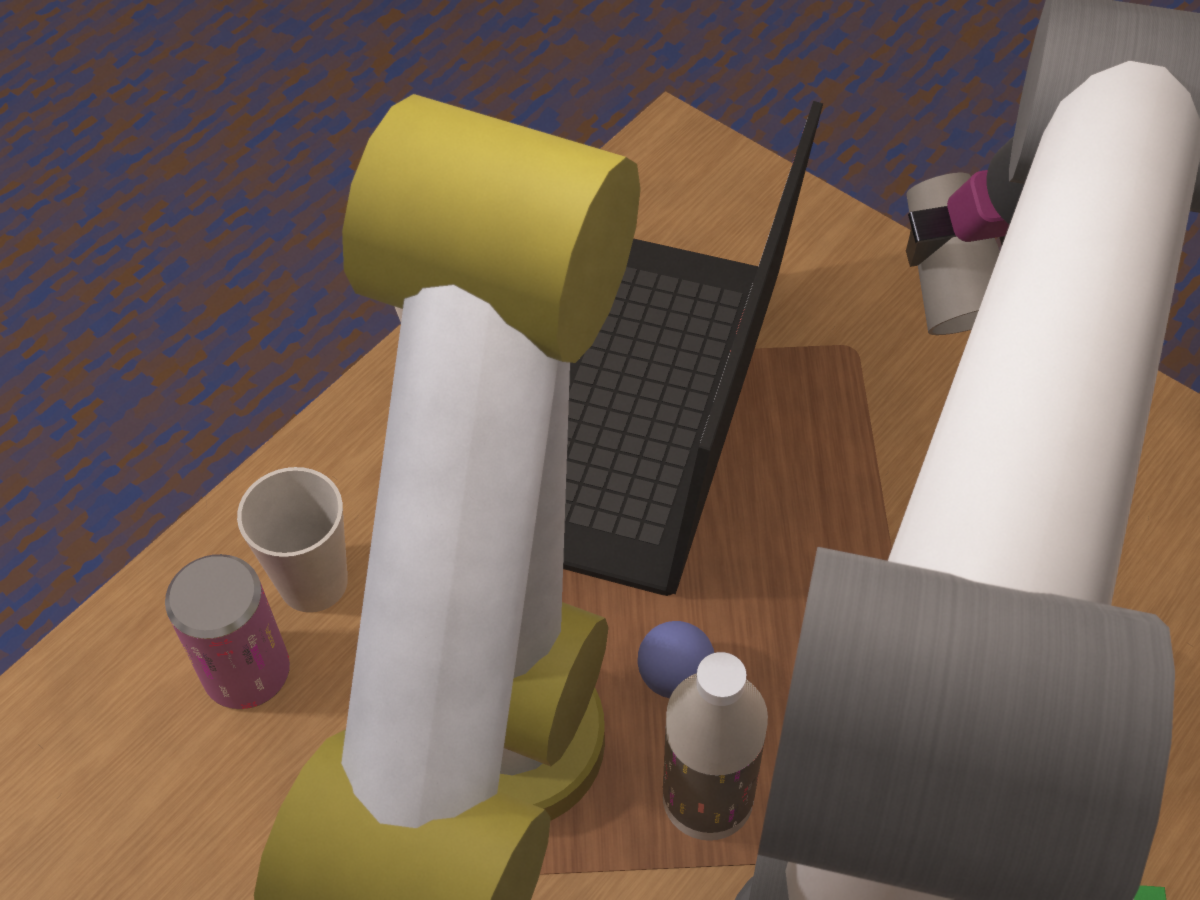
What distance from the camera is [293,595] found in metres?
1.203

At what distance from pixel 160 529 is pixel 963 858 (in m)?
1.782

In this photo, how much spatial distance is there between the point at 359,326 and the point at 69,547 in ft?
1.683

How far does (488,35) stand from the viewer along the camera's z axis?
2.676 m

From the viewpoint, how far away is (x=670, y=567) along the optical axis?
1.233 meters

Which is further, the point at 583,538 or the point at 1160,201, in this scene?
the point at 583,538

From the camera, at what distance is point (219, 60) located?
2.651 metres

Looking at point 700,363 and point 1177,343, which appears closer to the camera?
point 700,363

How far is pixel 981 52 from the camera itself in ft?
8.650

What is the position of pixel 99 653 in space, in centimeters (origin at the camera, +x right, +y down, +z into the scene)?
(-37.9, 15.4, 121.4)

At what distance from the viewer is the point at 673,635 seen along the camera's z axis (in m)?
1.151

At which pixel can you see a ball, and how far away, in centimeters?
(671, 655), 114.4 centimeters

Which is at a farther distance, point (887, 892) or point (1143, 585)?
point (1143, 585)

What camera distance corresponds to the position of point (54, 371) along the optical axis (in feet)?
7.531

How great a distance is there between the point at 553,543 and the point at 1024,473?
0.381 metres

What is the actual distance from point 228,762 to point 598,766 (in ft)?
0.885

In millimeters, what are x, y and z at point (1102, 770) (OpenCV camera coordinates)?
(154, 99, 492)

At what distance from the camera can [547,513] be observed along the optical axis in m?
0.896

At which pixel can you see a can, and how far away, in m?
(228, 630), 1.089 m
